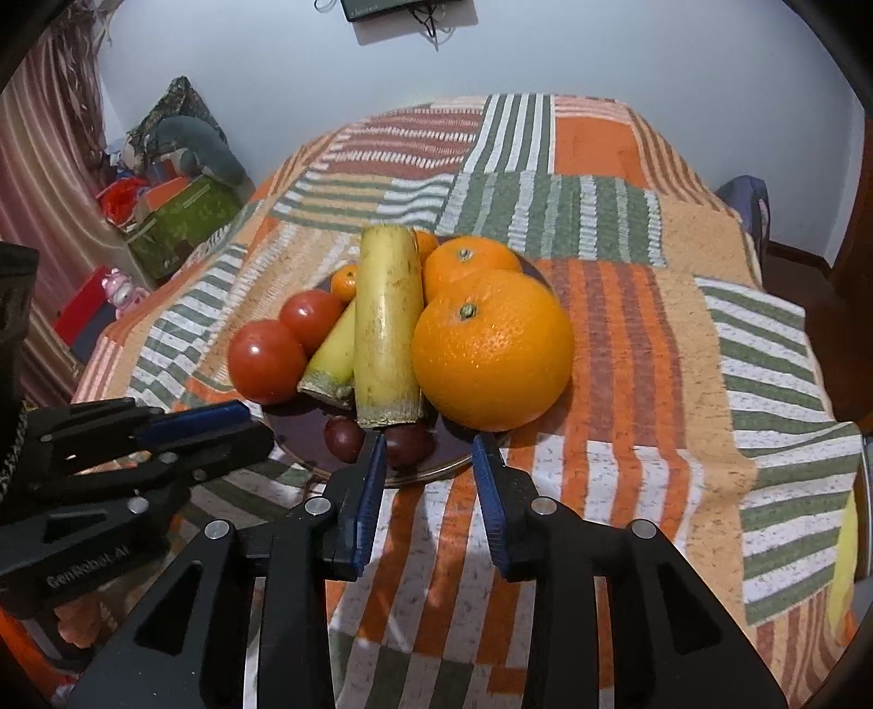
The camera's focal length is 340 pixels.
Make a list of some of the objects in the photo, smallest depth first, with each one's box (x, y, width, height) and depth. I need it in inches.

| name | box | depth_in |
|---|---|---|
| orange fruit | [411, 270, 164, 162] | 4.5 |
| dark red grape | [383, 422, 52, 45] | 5.6 |
| dark red grape | [324, 416, 41, 48] | 6.1 |
| sugarcane piece | [354, 225, 69, 203] | 6.1 |
| red tomato | [228, 320, 79, 85] | 6.6 |
| sugarcane piece | [297, 300, 59, 109] | 6.7 |
| orange fruit | [423, 236, 99, 66] | 6.8 |
| dark round plate | [264, 255, 285, 232] | 7.1 |
| red tomato | [279, 289, 65, 68] | 7.7 |
| orange fruit | [330, 264, 27, 39] | 8.8 |
| green box | [127, 175, 114, 107] | 39.7 |

